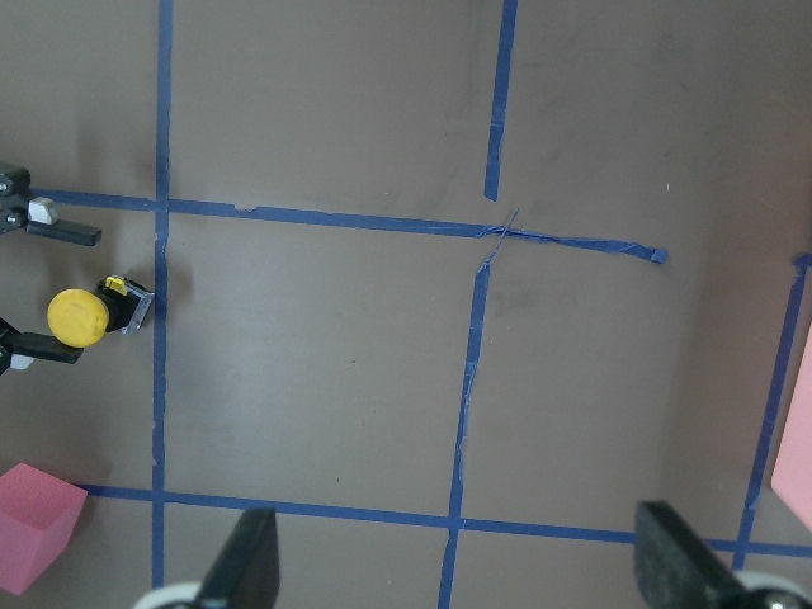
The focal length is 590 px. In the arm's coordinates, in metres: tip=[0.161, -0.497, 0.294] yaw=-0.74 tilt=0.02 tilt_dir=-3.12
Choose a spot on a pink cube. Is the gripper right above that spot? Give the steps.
Pink cube: at (41, 506)
Going straight down, the gripper lands at: (432, 336)
Error right in the picture ≈ -0.301 m
Error up in the picture ≈ -0.119 m
Picture right, in the arm's axes = (cos(yaw), sin(yaw)) = (cos(-0.74), sin(-0.74)) = (0.738, -0.674)
Picture up, in the arm's axes = (-sin(yaw), cos(yaw)) = (0.674, 0.738)
Move = error right × picture right + error up × picture up = -0.301 × (0.738, -0.674) + (-0.119) × (0.674, 0.738) = (-0.302, 0.115) m
Goal = tip + move = (0.161, -0.497) + (-0.302, 0.115) = (-0.141, -0.382) m
Distance to move = √((-0.302)² + 0.115²) = 0.323 m
Lined up (within 0.02 m)? 0.323 ≥ 0.02, so no
